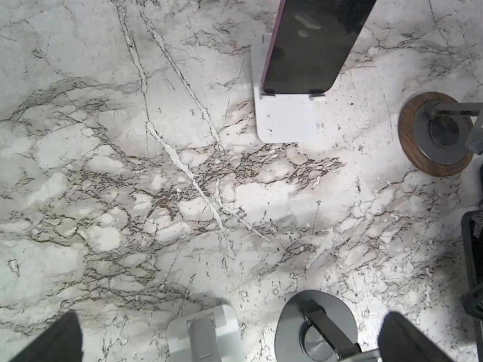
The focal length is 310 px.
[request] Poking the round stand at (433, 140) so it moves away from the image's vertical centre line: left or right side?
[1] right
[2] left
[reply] [2]
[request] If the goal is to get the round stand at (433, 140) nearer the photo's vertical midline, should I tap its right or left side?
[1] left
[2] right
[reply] [2]
